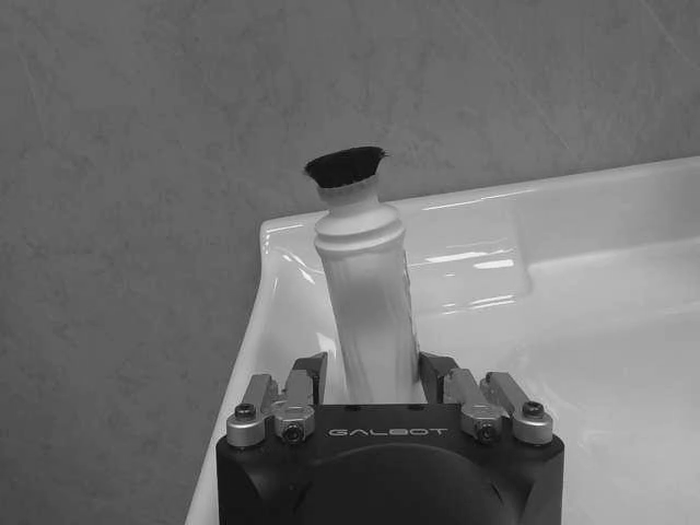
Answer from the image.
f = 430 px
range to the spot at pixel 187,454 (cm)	49
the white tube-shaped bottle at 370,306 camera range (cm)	18
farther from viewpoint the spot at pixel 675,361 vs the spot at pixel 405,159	spot at pixel 405,159
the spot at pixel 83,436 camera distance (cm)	47
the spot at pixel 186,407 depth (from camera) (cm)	46
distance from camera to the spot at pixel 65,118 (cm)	33
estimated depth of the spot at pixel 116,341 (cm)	42
